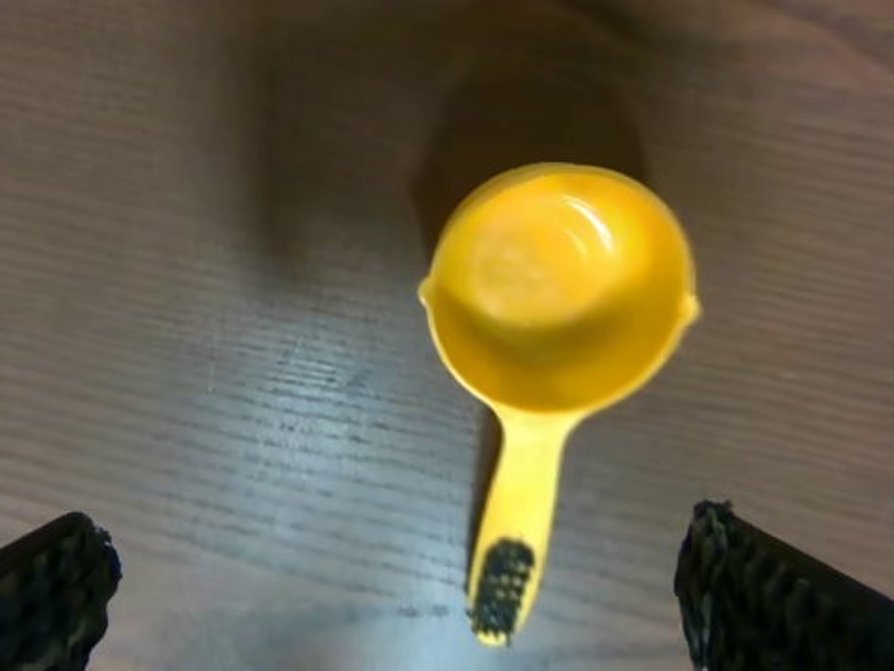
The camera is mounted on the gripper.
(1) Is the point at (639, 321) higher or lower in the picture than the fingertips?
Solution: higher
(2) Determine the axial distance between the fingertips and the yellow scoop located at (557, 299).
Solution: 9cm
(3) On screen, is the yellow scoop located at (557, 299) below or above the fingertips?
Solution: above
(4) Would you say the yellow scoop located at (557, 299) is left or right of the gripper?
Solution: right
